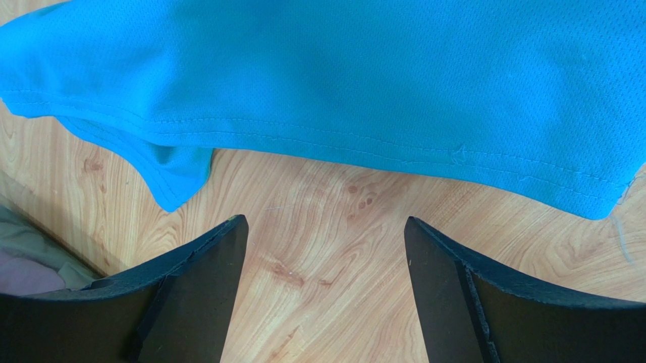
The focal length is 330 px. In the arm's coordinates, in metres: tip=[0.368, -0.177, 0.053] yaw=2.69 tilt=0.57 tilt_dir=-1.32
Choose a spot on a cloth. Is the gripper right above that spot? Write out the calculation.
Cloth: pixel (478, 91)
Where the gripper would land: (355, 188)
Gap right in the picture ≈ 0.053 m
Gap up in the picture ≈ 0.059 m
Picture right, in the arm's axes = (cos(yaw), sin(yaw)) = (cos(2.69), sin(2.69)) = (-0.900, 0.436)
Picture up, in the arm's axes = (-sin(yaw), cos(yaw)) = (-0.436, -0.900)
Move = gap right · picture right + gap up · picture up = 0.053 · (-0.900, 0.436) + 0.059 · (-0.436, -0.900) = (-0.073, -0.030) m
Target = tip + move = (0.368, -0.177) + (-0.073, -0.030) = (0.295, -0.207) m
Distance to move = √((-0.073)² + (-0.030)²) = 0.079 m
Lined up (within 0.02 m)? 0.079 ≥ 0.02, so no
